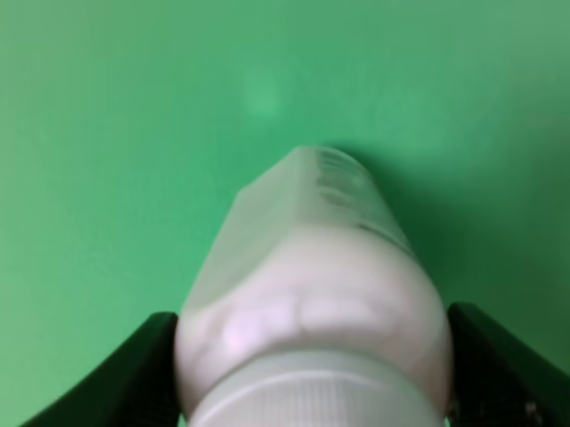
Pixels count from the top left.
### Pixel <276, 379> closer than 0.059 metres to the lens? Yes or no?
No

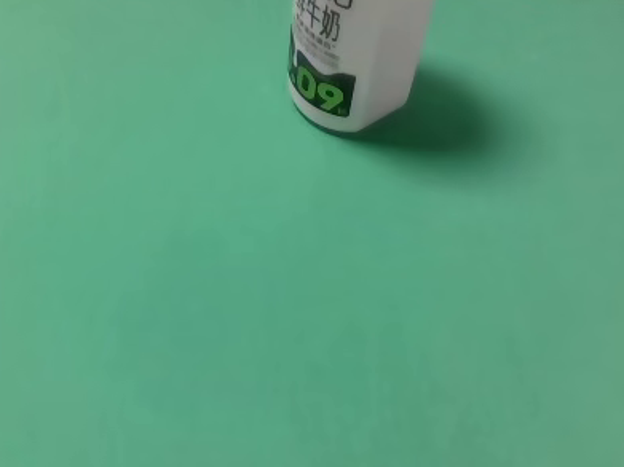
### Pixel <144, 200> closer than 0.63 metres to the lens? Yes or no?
Yes

